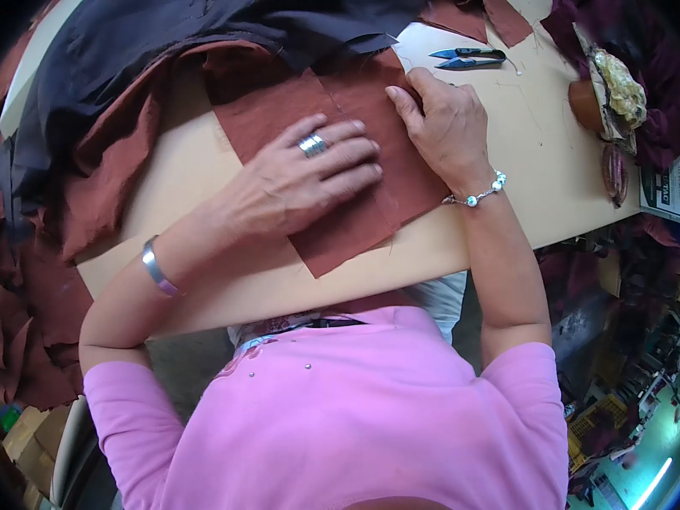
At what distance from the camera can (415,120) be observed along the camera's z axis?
183mm

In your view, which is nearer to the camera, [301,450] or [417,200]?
[301,450]

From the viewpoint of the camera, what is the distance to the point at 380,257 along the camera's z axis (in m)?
0.239

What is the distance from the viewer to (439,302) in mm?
383

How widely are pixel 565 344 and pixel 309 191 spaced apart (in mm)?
2055

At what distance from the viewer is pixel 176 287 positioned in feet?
0.589

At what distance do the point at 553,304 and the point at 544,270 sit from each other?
13.1 cm

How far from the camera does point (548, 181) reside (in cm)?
23.1

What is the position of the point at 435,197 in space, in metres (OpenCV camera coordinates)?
(0.089, -0.055, 0.231)

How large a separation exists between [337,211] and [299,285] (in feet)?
0.252

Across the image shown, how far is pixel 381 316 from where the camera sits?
284 millimetres

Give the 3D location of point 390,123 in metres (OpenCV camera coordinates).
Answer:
(0.045, -0.120, 0.211)

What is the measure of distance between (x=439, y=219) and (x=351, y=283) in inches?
4.12

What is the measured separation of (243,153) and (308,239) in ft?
0.322

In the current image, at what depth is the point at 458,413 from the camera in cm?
15.1

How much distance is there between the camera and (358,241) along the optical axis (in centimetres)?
23.3

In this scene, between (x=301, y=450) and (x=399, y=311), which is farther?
(x=399, y=311)

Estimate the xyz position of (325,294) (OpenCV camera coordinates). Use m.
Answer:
(-0.014, 0.038, 0.244)

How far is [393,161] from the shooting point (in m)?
0.222

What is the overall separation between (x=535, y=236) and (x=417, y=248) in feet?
0.510
